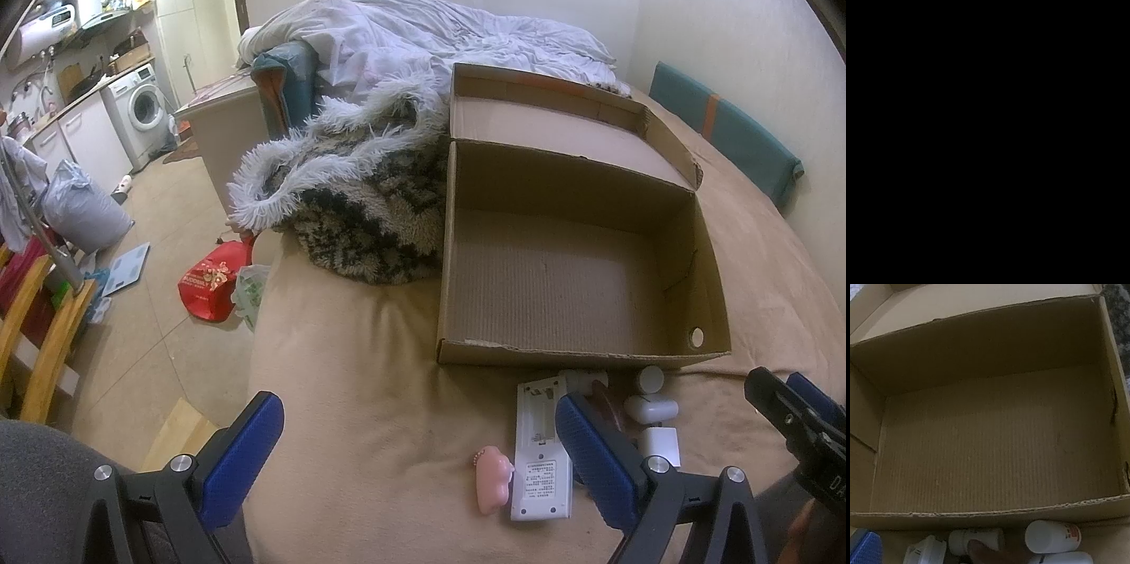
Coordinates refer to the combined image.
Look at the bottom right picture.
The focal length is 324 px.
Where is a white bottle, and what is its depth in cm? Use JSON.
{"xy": [1051, 536], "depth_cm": 24.3}
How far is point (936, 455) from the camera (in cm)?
34.9
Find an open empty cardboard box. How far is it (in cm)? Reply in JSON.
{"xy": [977, 444], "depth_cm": 34.4}
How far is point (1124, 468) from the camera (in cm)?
25.9
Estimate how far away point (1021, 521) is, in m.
0.25
